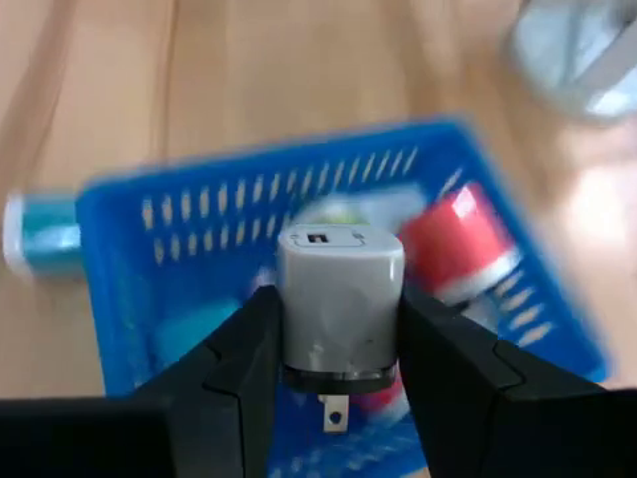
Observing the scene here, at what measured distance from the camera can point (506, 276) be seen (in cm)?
16.0

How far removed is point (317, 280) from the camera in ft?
0.306

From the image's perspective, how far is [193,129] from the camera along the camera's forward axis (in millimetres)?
227

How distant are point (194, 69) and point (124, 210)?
134 mm

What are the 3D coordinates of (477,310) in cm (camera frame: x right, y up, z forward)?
(5.9, -2.6, 16.2)

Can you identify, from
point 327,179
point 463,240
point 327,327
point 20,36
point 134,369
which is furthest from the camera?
point 20,36

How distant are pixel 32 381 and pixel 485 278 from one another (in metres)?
0.172

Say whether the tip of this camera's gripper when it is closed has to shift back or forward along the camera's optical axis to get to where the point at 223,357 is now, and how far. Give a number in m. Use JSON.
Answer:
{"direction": "back", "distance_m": 0.041}

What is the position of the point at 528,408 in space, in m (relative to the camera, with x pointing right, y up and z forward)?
(0.026, -0.021, 0.054)

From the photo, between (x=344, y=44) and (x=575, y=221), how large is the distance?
0.582 feet

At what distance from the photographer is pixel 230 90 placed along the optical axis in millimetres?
245

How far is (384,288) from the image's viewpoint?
94mm

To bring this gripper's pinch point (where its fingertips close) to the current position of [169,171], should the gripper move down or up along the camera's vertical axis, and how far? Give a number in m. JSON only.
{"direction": "up", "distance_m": 0.040}

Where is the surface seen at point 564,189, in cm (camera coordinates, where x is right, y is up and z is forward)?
(14.7, 3.0, 26.1)

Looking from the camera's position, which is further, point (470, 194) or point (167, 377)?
point (470, 194)

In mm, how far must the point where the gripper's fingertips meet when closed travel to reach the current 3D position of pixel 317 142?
75

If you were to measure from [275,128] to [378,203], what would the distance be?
3.28 inches

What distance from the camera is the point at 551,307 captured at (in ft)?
0.509

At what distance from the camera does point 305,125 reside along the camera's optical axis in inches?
9.59

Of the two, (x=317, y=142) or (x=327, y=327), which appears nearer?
(x=327, y=327)

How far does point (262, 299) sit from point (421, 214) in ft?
0.287

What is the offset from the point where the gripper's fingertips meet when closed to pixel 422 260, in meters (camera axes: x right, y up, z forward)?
(0.032, 0.009, 0.054)

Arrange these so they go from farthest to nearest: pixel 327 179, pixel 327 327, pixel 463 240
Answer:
1. pixel 327 179
2. pixel 463 240
3. pixel 327 327

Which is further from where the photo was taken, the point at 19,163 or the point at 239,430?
the point at 19,163

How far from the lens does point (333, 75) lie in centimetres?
26.6

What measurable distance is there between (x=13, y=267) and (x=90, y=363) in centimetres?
4.7

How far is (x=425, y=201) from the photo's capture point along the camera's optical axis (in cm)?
19.6
